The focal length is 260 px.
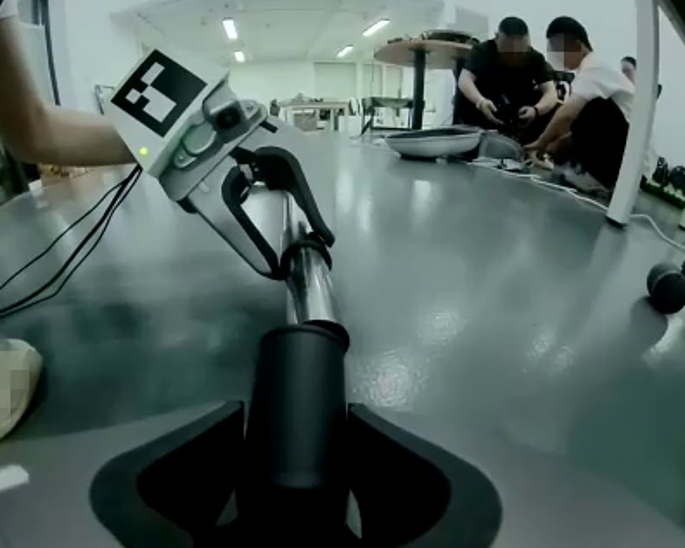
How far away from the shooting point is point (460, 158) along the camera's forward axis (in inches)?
47.11

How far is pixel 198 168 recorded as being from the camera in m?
0.184

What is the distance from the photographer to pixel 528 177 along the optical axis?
961 mm

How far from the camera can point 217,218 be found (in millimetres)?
196

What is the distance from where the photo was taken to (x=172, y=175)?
0.595 feet

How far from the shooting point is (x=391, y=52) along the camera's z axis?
1.748m
